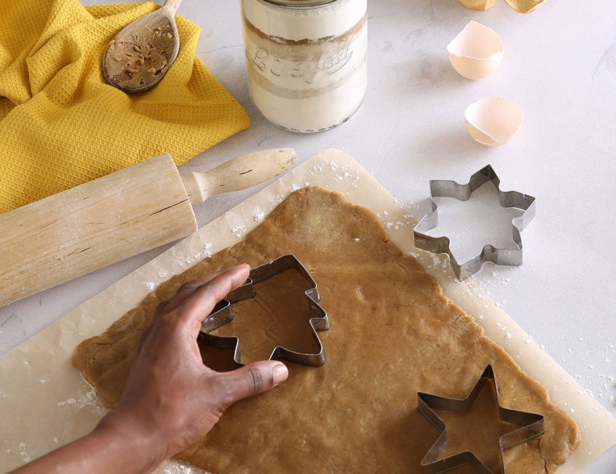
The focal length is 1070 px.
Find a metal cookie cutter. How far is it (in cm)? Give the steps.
Location: (250, 292)
Edge pixels: (203, 321), (323, 308)
Apparent size = √((323 - 203)² + (321 - 308)²) = 121 px
Real size ≈ 8.2 cm
Depth = focal length · real size / apparent size = 1070 · 8.2 / 121 = 72.5 cm
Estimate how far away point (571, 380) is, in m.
0.704
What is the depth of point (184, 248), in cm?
78.2
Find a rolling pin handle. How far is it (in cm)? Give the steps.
Location: (238, 174)
Edge pixels: (187, 191), (296, 155)
Apparent size = √((296 - 187)² + (191 - 155)²) = 115 px
Real size ≈ 8.4 cm
Depth = focal length · real size / apparent size = 1070 · 8.4 / 115 = 78.2 cm
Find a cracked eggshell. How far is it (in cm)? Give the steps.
Location: (475, 51)
Edge pixels: (461, 74), (489, 28)
Apparent size = √((489 - 461)² + (74 - 28)²) = 54 px
Real size ≈ 4.4 cm
Depth = focal length · real size / apparent size = 1070 · 4.4 / 54 = 87.2 cm
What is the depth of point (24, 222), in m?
0.748
